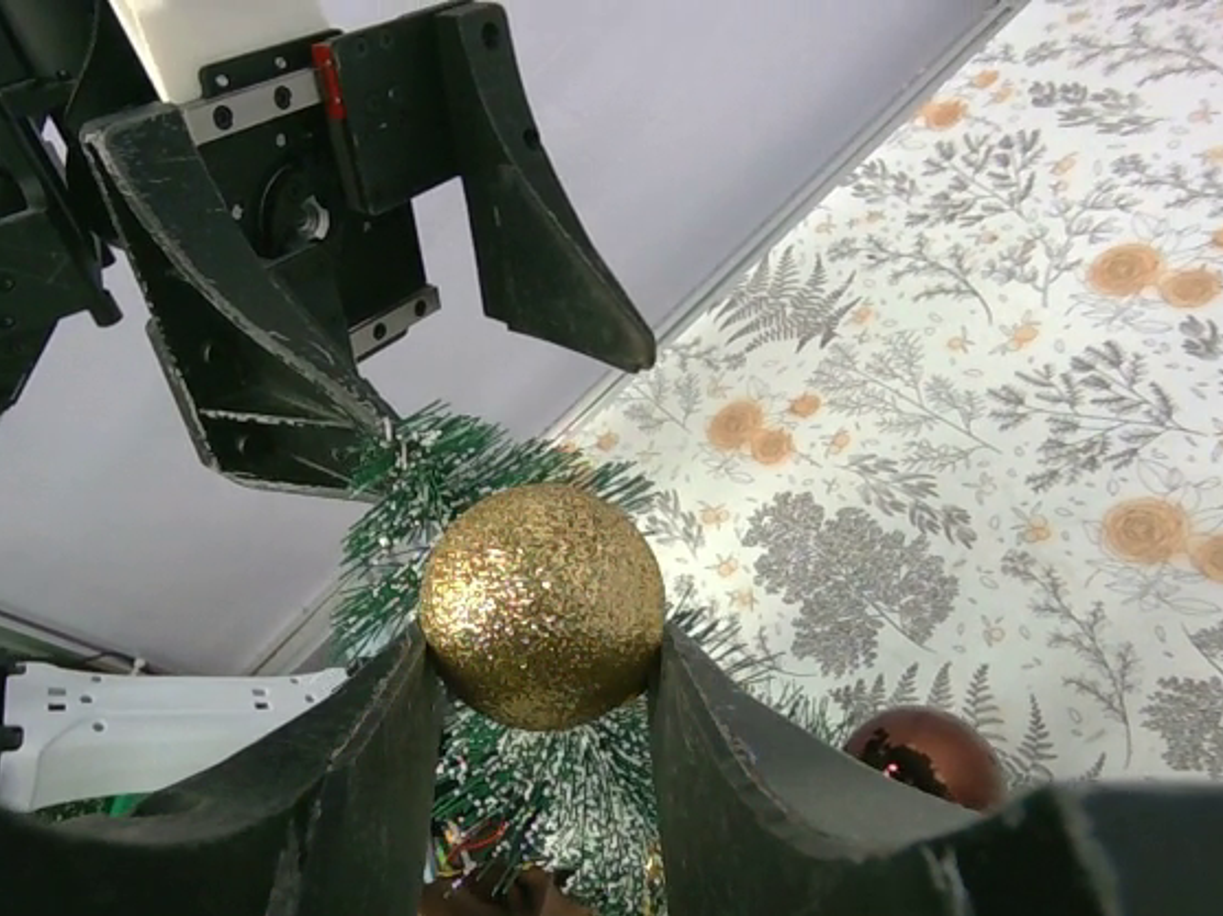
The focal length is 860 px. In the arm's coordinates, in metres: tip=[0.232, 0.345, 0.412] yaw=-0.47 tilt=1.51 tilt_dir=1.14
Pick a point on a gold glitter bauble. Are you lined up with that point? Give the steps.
Gold glitter bauble: at (543, 605)
Spot straight below the gripper: (538, 648)
Offset right in the picture ≈ 0.018 m
Offset up in the picture ≈ -0.010 m (measured parallel to the ground, though from here the point appears above the landing spot)
Picture right, in the arm's axes = (cos(yaw), sin(yaw)) = (cos(-0.47), sin(-0.47)) = (0.892, -0.453)
Picture up, in the arm's axes = (-sin(yaw), cos(yaw)) = (0.453, 0.892)
Move = offset right × picture right + offset up × picture up = 0.018 × (0.892, -0.453) + (-0.010) × (0.453, 0.892) = (0.012, -0.017) m
Target = tip + move = (0.232, 0.345) + (0.012, -0.017) = (0.244, 0.328) m
Distance to move = √(0.012² + (-0.017)²) = 0.021 m
Lined up (within 0.02 m)? 0.021 ≥ 0.02, so no
